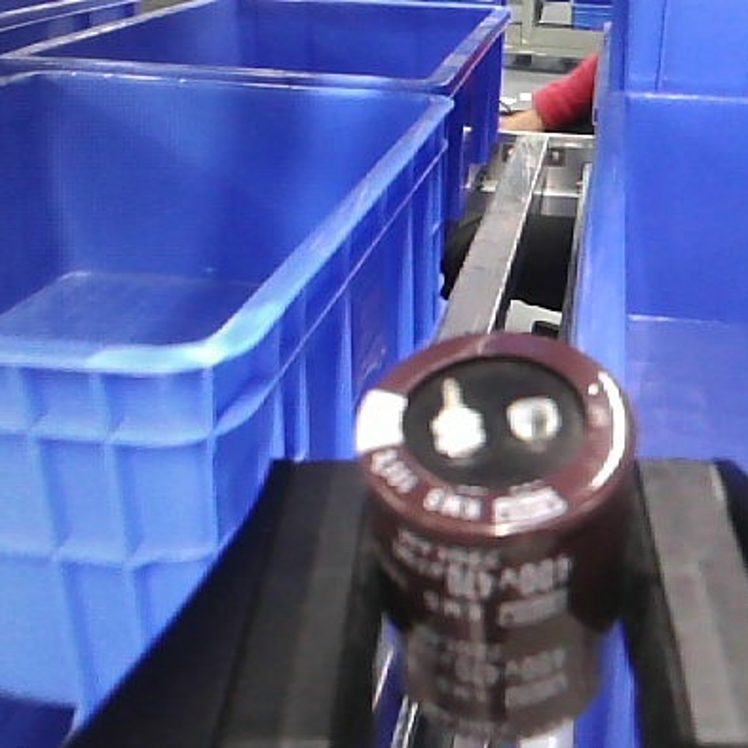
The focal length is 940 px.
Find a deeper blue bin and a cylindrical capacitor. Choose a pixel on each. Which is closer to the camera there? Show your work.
Deeper blue bin: pixel (232, 37), depth ≈ 104.7 cm
Cylindrical capacitor: pixel (494, 441), depth ≈ 9.7 cm
Depths: 9.7 < 104.7
Closer: cylindrical capacitor
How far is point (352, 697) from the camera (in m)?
0.080
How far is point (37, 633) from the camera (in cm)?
33.1
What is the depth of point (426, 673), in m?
0.102
